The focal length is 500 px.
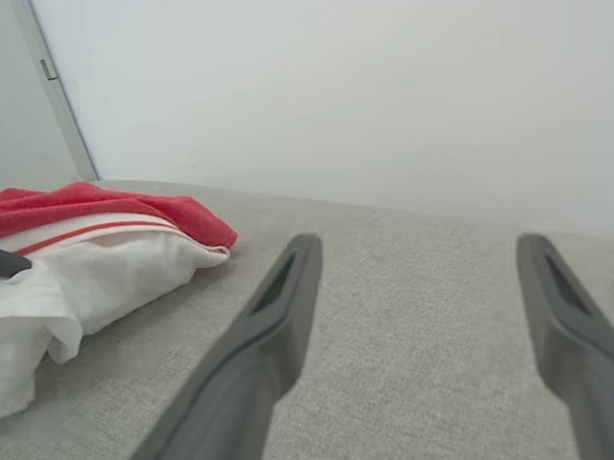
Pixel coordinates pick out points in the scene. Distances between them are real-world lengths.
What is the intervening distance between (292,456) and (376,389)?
0.051 metres

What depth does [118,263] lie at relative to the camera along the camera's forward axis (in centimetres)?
32.6

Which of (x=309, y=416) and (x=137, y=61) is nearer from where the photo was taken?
(x=309, y=416)

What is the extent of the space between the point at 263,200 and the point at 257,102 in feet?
0.855

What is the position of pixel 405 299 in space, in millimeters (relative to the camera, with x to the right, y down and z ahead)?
(63, 44, 310)

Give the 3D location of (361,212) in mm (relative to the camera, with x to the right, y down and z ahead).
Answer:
(51, -17, 462)

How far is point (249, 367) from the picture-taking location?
8.0cm

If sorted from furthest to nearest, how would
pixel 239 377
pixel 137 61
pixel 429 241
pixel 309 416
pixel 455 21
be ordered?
pixel 137 61, pixel 455 21, pixel 429 241, pixel 309 416, pixel 239 377

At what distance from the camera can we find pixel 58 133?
992 millimetres

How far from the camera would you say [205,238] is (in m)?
0.381

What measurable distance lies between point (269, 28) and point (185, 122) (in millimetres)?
245

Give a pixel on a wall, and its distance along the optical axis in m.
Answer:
[476, 16], 0.502 m

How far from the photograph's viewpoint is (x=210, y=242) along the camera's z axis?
38.4 centimetres

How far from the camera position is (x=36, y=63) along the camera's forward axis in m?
0.940

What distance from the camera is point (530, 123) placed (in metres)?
0.518

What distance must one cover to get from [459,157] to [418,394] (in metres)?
0.411

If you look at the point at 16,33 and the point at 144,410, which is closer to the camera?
the point at 144,410

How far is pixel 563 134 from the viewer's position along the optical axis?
501mm
